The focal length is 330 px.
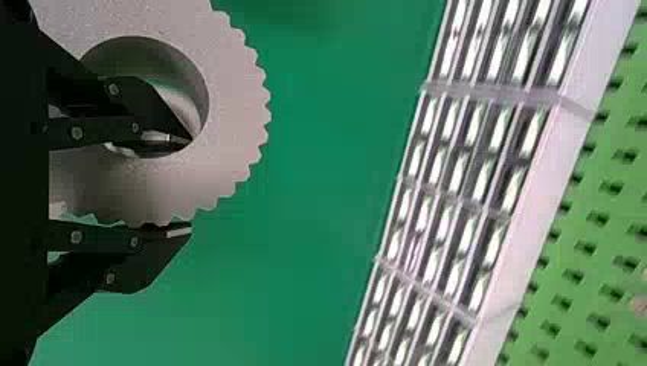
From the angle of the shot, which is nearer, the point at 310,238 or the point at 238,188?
the point at 238,188

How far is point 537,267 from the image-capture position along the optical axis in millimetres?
564

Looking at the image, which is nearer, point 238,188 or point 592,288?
point 238,188

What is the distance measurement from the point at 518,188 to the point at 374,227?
0.255 metres

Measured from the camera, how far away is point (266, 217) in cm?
47.3

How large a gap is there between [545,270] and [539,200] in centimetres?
15.7

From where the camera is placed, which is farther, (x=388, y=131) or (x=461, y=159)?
(x=388, y=131)

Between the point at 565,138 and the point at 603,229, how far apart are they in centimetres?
16.2

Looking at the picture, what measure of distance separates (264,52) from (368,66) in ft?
0.566

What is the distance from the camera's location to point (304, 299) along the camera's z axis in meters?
0.568

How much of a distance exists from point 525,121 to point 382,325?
42.7cm

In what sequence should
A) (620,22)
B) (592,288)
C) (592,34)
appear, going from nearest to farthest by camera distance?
(592,34)
(620,22)
(592,288)

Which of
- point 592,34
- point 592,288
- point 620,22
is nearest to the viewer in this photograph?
point 592,34

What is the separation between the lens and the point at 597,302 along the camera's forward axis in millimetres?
499

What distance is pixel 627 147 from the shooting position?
0.479 m

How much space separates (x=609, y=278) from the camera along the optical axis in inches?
19.29

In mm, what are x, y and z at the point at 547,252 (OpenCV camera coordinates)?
(377, 112, 554)

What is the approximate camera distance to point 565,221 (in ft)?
1.754

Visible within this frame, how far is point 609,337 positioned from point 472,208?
0.918 feet

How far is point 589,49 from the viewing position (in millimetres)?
419

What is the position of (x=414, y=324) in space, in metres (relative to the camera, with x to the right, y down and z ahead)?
(0.155, 0.239, 0.569)

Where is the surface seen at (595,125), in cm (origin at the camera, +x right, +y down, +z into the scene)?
(42.2, -9.4, 50.8)

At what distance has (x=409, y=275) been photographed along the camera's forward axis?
58.2 centimetres
